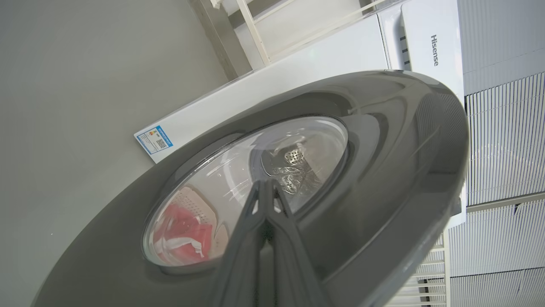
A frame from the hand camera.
more distant: the surface at <437, 58> or the surface at <181, 86>: the surface at <181, 86>
more distant: the surface at <484, 55> or the surface at <325, 71>: the surface at <484, 55>
more distant: the surface at <124, 24> or the surface at <295, 43>: the surface at <295, 43>
the surface at <73, 210> depth: 17 inches
range the surface at <437, 58> to the surface at <124, 24>: 35 inches
Euclidean distance the surface at <181, 86> to the surface at <325, 71>: 25 inches
